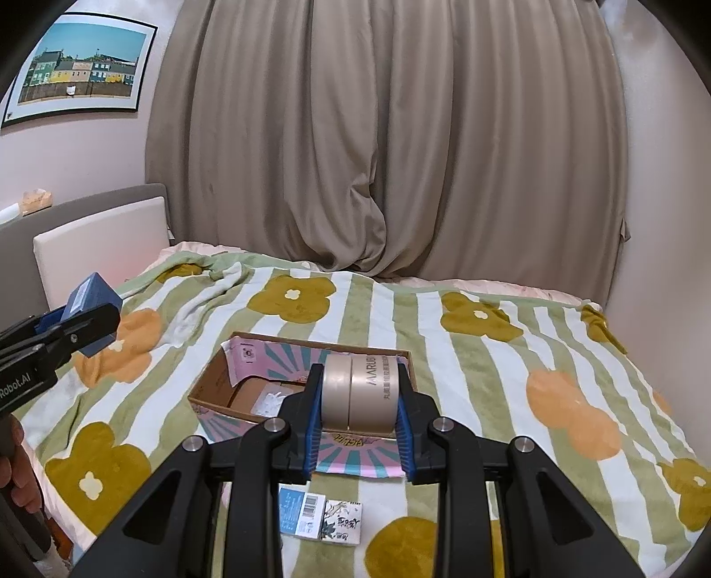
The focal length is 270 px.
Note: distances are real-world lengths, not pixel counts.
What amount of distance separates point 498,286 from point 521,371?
1.786ft

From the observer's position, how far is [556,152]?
0.733 metres

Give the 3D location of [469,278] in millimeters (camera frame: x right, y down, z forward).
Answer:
(472, -102, 1059)

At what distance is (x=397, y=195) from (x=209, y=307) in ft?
2.317

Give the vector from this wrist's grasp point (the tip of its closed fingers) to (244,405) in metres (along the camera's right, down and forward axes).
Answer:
(-0.196, 0.142, 0.300)

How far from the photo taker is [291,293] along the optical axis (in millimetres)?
815

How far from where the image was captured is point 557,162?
750mm

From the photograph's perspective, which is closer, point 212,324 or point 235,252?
point 212,324

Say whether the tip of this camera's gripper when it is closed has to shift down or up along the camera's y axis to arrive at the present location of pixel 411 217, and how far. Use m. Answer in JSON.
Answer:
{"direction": "up", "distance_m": 0.332}

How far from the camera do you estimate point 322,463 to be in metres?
0.337

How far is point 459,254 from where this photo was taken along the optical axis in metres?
1.039

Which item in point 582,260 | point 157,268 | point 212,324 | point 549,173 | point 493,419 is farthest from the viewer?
point 582,260

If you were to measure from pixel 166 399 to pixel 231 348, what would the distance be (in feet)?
0.592

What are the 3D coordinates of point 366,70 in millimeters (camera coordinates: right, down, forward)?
(39, -808, 692)

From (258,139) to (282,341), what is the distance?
87.8cm

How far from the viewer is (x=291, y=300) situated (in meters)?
0.779

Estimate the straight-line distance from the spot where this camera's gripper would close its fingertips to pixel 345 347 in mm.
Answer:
321

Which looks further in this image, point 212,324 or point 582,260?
point 582,260

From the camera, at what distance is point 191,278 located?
71.4 centimetres

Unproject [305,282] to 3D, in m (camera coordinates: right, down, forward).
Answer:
(-0.159, -0.069, 0.868)

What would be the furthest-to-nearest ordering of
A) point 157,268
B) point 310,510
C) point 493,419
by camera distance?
1. point 157,268
2. point 493,419
3. point 310,510

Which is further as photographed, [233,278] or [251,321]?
[233,278]

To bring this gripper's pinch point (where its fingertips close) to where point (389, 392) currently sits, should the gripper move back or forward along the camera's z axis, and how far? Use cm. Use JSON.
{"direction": "back", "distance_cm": 3.6}

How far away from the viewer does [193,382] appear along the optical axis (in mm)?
464

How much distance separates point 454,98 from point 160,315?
1.163m

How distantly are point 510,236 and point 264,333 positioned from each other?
3.124 feet

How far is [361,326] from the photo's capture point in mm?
693
